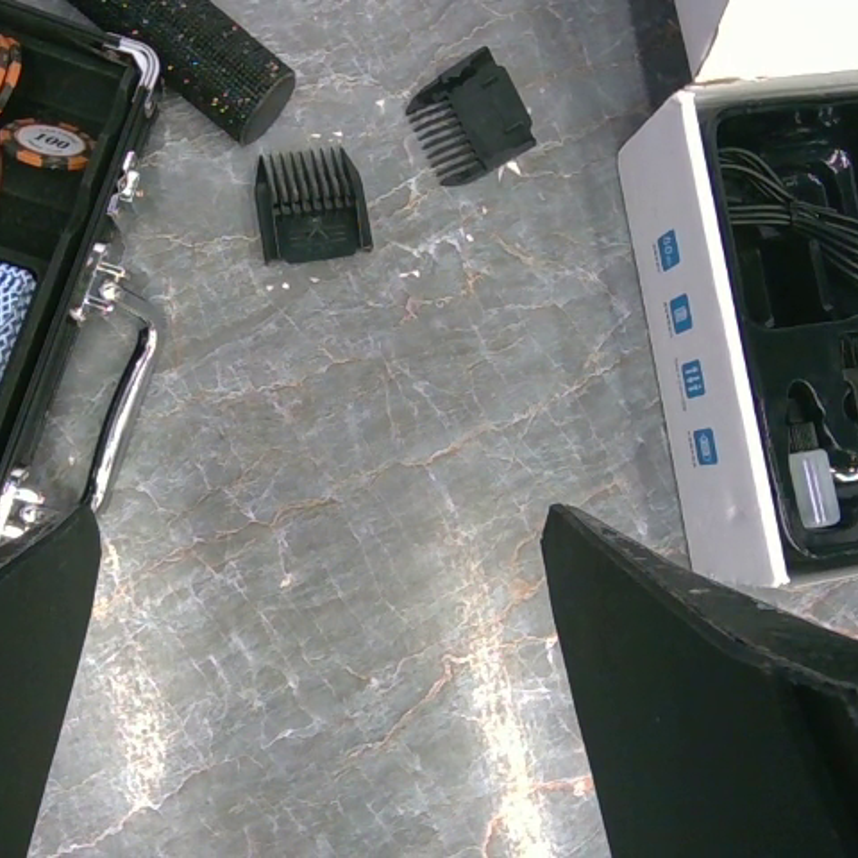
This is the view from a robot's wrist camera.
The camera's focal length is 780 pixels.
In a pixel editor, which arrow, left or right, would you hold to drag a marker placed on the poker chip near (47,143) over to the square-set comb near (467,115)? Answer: right
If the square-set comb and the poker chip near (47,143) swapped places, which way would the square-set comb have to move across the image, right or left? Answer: left
